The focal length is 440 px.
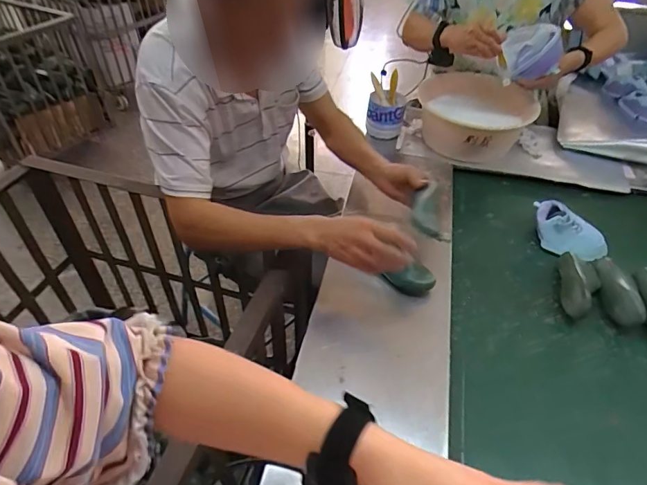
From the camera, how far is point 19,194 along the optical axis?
3.505ft

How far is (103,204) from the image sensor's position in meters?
1.034

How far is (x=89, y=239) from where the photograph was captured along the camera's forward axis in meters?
1.171

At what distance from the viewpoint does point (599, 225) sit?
41.36 inches

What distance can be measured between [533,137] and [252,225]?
89.5cm

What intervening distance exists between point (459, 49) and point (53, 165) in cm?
102.0

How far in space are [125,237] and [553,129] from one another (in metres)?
1.235

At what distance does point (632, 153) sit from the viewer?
1.127 meters

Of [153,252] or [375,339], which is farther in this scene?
[153,252]

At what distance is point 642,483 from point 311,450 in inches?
25.07

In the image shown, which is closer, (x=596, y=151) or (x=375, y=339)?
(x=375, y=339)

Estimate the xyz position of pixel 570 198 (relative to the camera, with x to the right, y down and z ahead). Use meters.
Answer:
(0.614, -0.110, 1.087)

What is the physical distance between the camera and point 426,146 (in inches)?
47.72

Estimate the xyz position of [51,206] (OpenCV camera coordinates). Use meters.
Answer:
(-0.674, -0.089, 1.096)

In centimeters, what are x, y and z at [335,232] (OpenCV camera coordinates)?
(1.9, -1.5, 69.5)

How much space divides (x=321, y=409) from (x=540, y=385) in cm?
57.9

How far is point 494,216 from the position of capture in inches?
40.82

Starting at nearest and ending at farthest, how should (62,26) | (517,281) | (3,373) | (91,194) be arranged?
1. (3,373)
2. (517,281)
3. (91,194)
4. (62,26)

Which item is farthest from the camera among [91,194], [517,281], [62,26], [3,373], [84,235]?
[62,26]

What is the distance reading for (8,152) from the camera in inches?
83.95

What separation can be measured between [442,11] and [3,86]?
1.897 metres

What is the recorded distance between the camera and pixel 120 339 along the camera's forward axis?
326 millimetres

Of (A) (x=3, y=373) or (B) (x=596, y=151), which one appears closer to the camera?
(A) (x=3, y=373)
